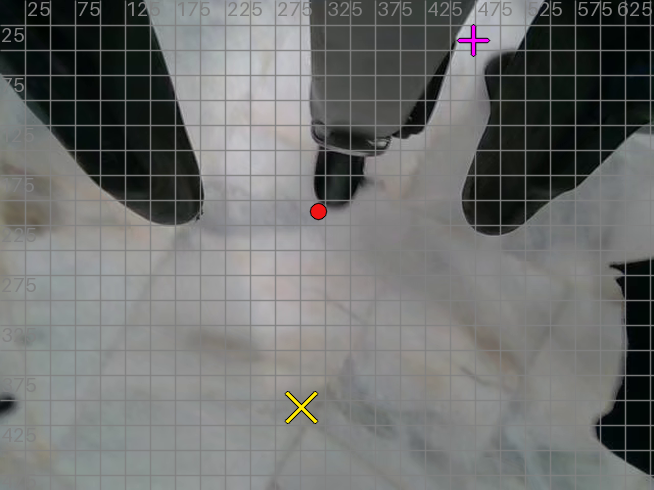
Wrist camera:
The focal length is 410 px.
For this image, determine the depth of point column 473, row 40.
The depth at point column 473, row 40 is 586 mm.
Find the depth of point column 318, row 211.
The estimated depth of point column 318, row 211 from the camera is 592 mm.
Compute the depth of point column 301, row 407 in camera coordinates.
Measured from the camera, point column 301, row 407 is 597 mm away.
